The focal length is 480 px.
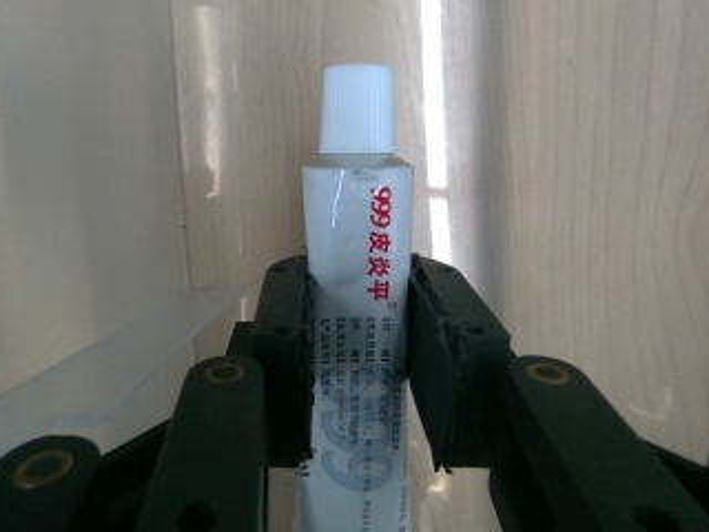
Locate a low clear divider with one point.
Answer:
(105, 355)

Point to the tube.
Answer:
(355, 233)

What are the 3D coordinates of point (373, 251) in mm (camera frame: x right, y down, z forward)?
(3, -3, 89)

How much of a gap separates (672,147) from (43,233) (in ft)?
0.628

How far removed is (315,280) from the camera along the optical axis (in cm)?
9.3

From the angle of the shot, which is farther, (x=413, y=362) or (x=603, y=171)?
(x=603, y=171)

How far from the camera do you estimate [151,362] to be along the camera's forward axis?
0.480ft

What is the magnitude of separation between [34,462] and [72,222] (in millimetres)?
104

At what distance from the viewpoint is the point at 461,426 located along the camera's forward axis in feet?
0.254

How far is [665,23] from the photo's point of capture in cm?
14.5

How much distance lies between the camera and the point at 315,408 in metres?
0.093

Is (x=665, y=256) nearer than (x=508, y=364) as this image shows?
No

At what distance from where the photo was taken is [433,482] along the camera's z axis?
0.160 metres

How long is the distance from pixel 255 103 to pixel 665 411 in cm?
16.0

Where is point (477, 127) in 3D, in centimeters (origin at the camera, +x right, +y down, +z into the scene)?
(3.6, -4.1, 14.6)

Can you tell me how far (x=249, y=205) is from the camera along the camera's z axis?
0.473 feet

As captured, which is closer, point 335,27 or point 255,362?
point 255,362

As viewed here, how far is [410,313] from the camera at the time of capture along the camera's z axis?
96 mm

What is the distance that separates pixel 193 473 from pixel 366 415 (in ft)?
0.152
